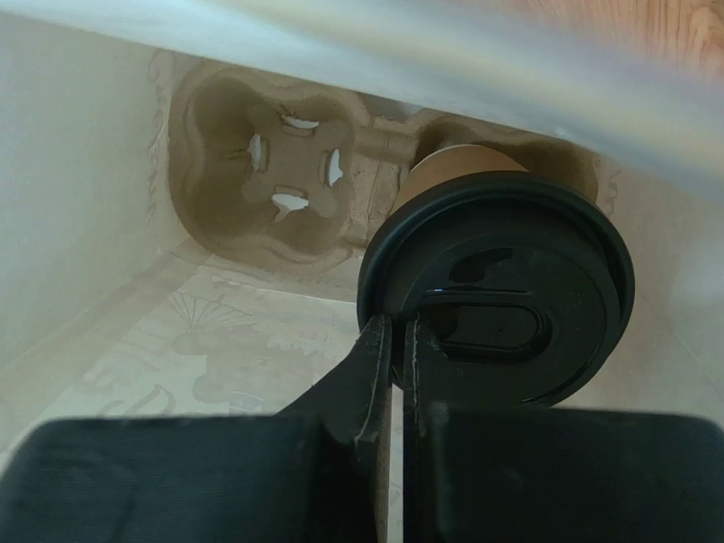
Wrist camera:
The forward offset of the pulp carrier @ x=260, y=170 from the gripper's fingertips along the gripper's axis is 15.0 centimetres.
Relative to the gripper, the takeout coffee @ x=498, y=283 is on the right.
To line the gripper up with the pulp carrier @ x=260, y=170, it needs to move 8.1 centimetres to the left.
